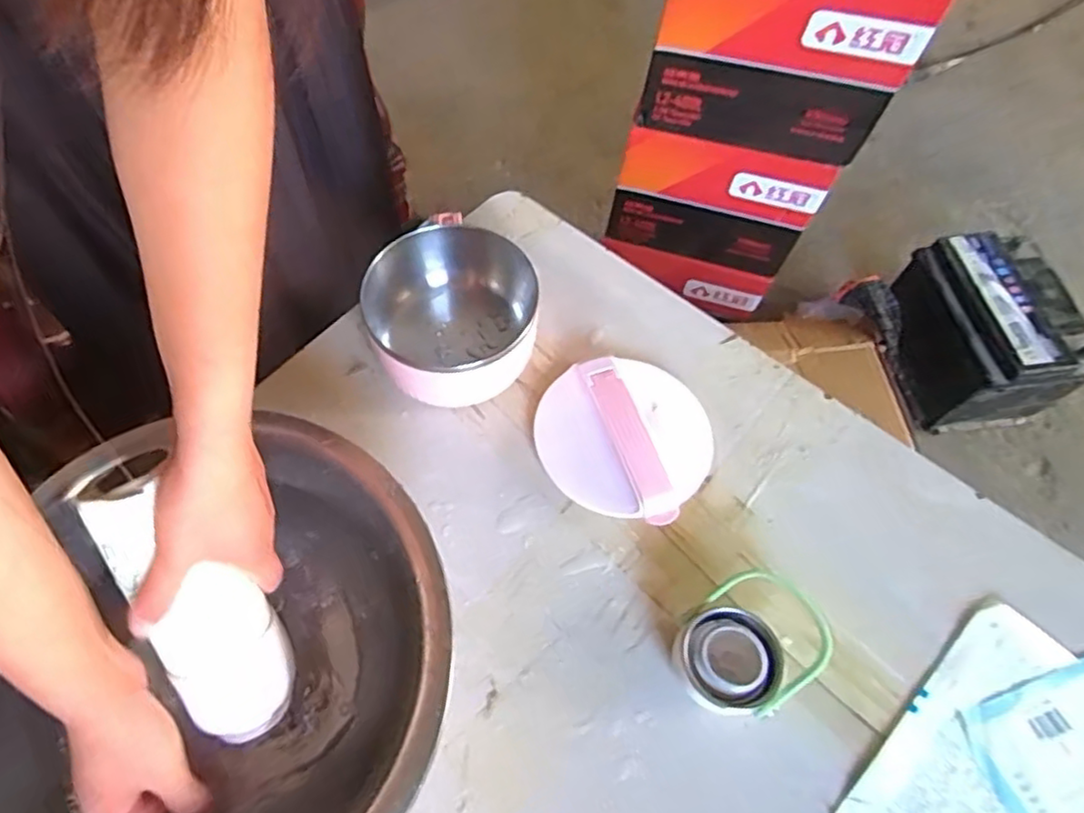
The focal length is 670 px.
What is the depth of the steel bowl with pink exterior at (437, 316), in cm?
58.5
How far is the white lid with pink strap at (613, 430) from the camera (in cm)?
56.1
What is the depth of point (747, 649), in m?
0.439
